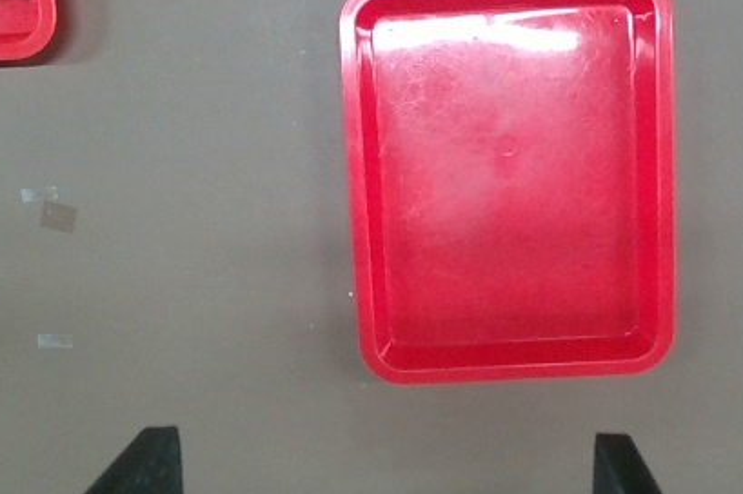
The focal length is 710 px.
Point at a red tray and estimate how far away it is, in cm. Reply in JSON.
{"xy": [511, 102], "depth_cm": 59.1}
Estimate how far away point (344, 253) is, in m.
0.610
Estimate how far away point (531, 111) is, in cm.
59.2
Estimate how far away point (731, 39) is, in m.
0.585
